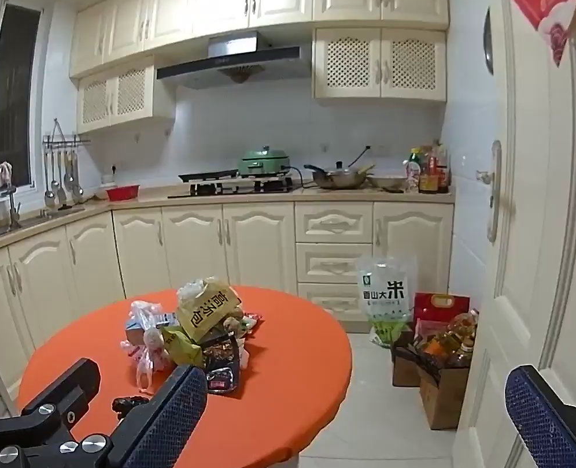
### Camera distance of the spot at pixel (259,461)?
0.32 metres

### Give the depth of the spot at pixel (210,164) relative to the camera.
2.56 metres

### What distance separates the spot at pixel (206,75) from the spot at pixel (420,162)?
1.50 metres

### I want to know how far the spot at pixel (142,88) is from the camera.
2.29 metres

### Tell me which of the spot at pixel (206,75) and the spot at pixel (394,217) sits nearer to the lens.
the spot at pixel (394,217)

### How far is the spot at pixel (390,181) to the spot at pixel (259,461)?
1.88 metres

